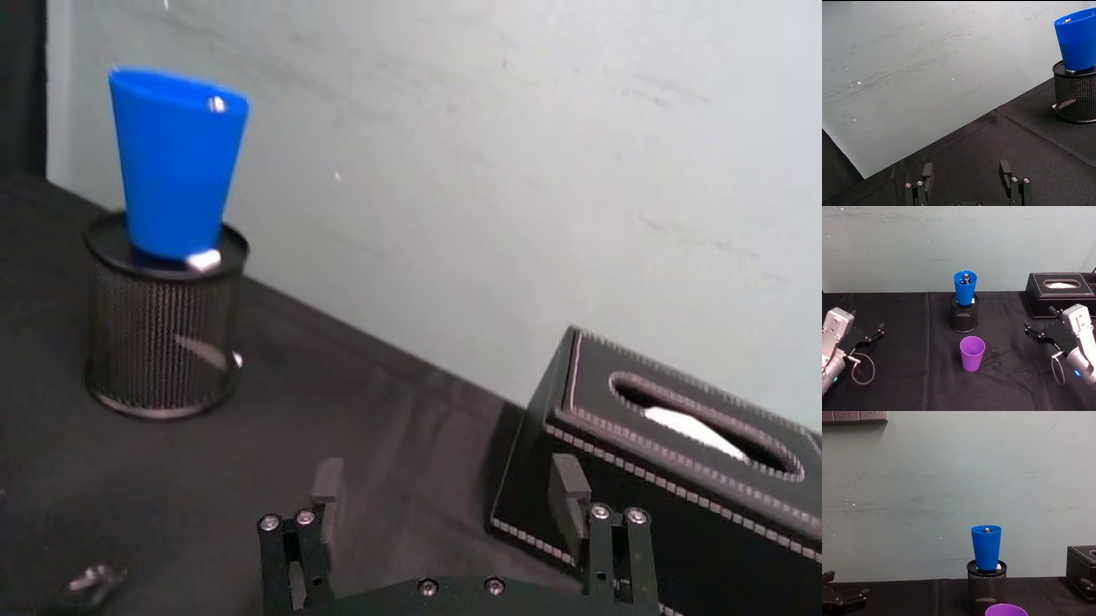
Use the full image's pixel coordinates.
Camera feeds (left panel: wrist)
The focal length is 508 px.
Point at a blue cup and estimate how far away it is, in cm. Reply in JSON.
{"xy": [176, 162], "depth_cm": 23.2}
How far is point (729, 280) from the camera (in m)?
0.616
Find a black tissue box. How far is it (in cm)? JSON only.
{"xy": [669, 475], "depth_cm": 24.3}
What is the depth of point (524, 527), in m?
0.286
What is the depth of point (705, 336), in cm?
64.8
